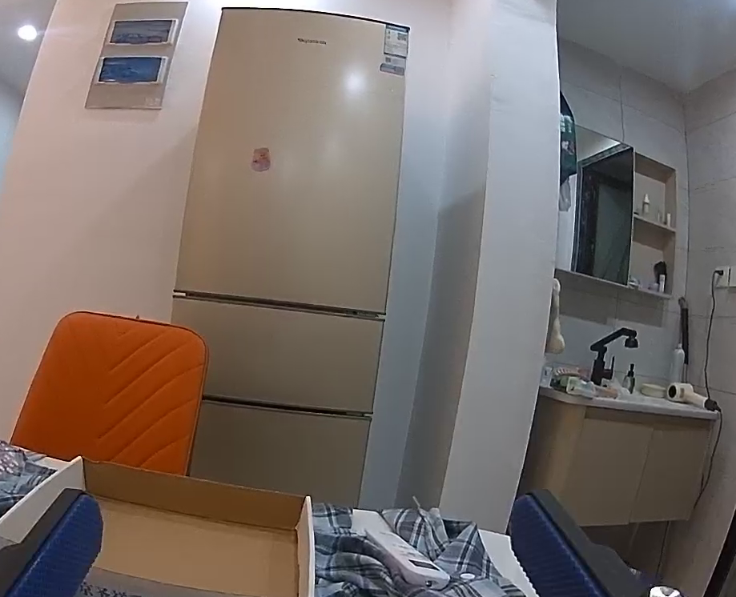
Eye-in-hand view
So how far is the spot at (72,273) from the spot at (162,60)? I need it in metres. Answer in JSON.
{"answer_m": 0.88}
Is it the case that the spot at (106,182) lies farther from the camera than the spot at (127,536)? Answer in JSON.
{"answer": true}
The spot at (639,247) is how far from the camera? I need it in metres. Answer in JSON.
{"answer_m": 1.83}
How far is the spot at (127,536) to the spot at (263,171)? I need it in metres. Answer in JSON.
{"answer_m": 0.95}
Where along the depth axis is the spot at (72,273), counting from the camera? I need it in metres. Answer in JSON.
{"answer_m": 1.55}
How far back from the lens is the spot at (263,171)? I need it in metres. Answer in JSON.
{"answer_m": 1.15}
